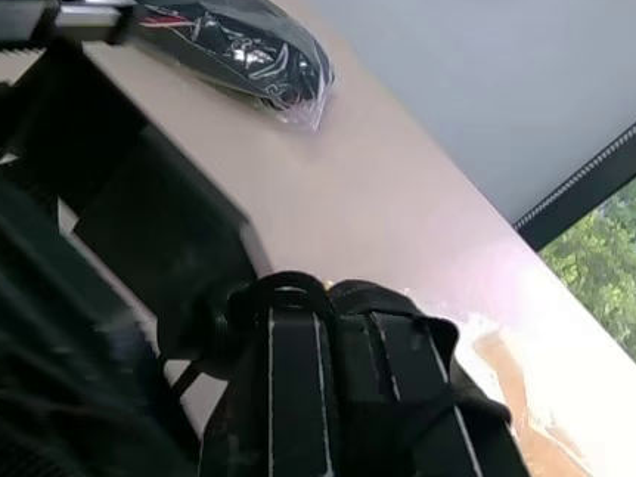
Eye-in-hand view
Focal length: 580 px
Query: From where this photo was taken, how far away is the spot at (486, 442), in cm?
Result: 6.2
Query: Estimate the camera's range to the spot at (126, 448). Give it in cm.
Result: 7.9
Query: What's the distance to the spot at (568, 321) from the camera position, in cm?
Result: 55.7
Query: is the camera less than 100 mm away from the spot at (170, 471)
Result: Yep.
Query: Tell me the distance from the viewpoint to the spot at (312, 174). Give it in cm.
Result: 44.7
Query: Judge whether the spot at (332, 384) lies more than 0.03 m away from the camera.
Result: Yep.
